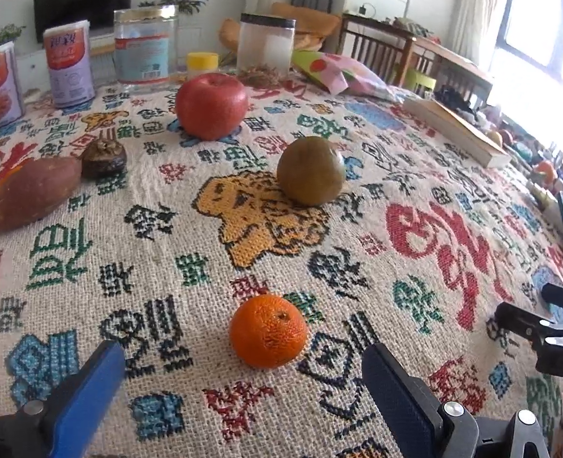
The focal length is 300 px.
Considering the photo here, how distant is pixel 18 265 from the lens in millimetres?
130

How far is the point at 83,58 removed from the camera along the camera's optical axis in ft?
0.91

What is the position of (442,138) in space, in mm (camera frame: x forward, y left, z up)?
(432, -271, 154)

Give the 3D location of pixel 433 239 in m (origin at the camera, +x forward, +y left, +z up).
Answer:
(0.221, -0.123, -0.006)

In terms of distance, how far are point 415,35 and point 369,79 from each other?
158.9 centimetres

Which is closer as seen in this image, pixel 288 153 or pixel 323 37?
pixel 288 153

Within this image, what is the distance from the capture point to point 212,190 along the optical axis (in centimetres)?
21.0

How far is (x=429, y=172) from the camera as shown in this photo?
0.31 m

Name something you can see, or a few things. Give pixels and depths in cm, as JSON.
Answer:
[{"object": "sweet potato", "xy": [28, 194], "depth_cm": 14.0}, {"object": "red apple", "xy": [212, 105], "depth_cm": 23.5}, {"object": "small orange mandarin", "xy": [269, 330], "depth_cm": 11.3}, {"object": "green-brown pear", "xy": [310, 170], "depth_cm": 19.2}, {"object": "dark wrinkled fruit", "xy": [104, 158], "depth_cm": 18.9}]

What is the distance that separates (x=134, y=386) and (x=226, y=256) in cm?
8.7

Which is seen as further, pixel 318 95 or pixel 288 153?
pixel 318 95

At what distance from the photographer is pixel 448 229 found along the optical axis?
23.6 centimetres

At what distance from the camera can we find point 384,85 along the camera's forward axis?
49.5 centimetres

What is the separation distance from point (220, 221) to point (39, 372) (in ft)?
0.45

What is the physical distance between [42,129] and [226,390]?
0.35 metres

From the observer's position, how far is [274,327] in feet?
0.37

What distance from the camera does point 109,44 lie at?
1.82 m

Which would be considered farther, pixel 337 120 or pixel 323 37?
pixel 323 37
